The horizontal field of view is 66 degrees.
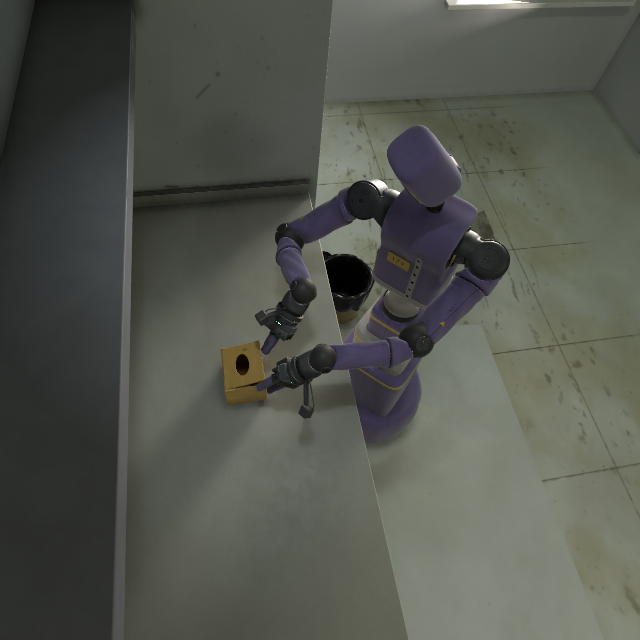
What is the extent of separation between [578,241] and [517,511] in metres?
1.587

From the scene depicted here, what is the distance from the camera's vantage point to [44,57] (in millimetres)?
933

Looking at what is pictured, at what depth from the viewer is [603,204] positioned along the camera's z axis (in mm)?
2913

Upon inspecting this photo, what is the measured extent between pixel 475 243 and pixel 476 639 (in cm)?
147.3

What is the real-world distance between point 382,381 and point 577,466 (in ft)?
3.483

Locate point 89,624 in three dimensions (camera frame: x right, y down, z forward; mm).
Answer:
(-228, 301, 481)

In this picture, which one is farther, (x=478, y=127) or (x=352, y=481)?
(x=478, y=127)

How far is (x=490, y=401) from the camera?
2.207 meters

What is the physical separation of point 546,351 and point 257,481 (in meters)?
1.753

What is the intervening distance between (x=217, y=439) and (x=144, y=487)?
0.637ft

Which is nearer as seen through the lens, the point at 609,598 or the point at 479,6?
the point at 609,598

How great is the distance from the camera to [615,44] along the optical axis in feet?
10.548

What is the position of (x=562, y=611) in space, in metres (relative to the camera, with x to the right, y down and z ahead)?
(0.895, 1.076, 1.799)

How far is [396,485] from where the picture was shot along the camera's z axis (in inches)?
78.30

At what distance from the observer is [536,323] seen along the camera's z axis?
2444 millimetres

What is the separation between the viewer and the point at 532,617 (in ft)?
5.847

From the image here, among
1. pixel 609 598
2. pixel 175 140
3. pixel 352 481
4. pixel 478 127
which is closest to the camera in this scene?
pixel 352 481

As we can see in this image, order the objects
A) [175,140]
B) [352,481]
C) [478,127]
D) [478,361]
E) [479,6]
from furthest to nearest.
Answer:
1. [478,127]
2. [479,6]
3. [478,361]
4. [175,140]
5. [352,481]

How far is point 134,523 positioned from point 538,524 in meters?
1.591

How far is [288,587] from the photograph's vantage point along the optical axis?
1048 millimetres

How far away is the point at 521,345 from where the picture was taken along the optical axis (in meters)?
2.373

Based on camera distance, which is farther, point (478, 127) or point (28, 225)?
point (478, 127)

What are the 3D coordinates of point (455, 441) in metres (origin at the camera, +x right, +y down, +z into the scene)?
(0.584, 0.524, 2.101)
